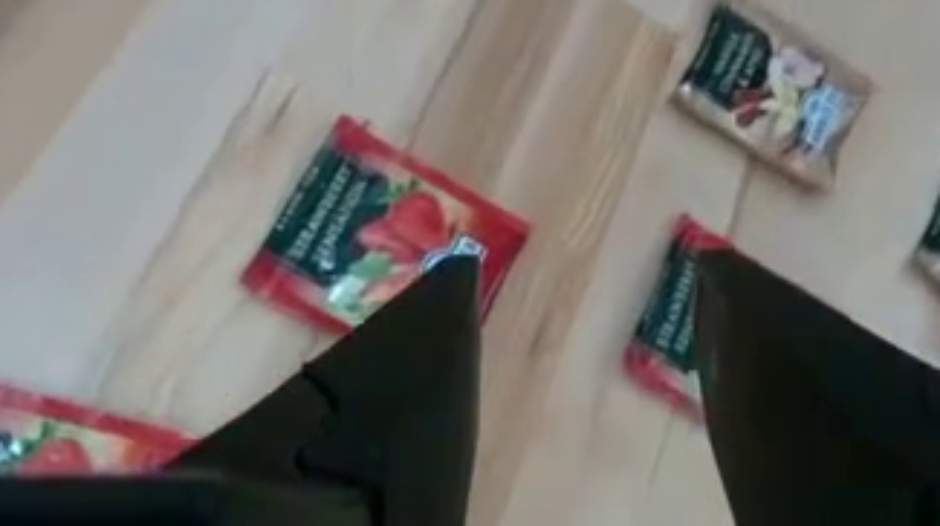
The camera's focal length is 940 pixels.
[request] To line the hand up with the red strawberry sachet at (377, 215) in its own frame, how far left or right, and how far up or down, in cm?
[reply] 5.3 left, 7.3 down
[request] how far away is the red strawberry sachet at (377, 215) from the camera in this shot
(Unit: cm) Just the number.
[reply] 30.5
